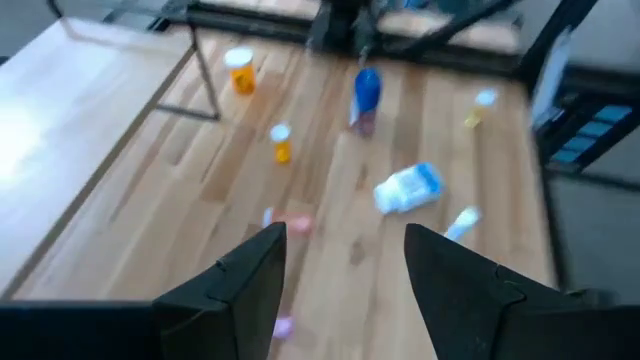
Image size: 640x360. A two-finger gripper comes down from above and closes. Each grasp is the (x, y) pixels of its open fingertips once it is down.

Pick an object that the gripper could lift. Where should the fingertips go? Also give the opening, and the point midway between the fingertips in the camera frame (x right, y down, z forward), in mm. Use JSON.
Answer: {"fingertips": [[224, 67], [259, 72]], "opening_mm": 62, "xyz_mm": [-140, -195, 561]}

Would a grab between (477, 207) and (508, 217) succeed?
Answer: No

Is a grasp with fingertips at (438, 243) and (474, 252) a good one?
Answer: No

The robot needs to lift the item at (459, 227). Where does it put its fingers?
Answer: [[447, 216], [472, 237]]

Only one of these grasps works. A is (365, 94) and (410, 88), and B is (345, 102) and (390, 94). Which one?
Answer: B

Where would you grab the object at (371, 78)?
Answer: [[347, 95], [386, 96]]

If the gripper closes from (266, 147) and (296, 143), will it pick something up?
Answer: Yes

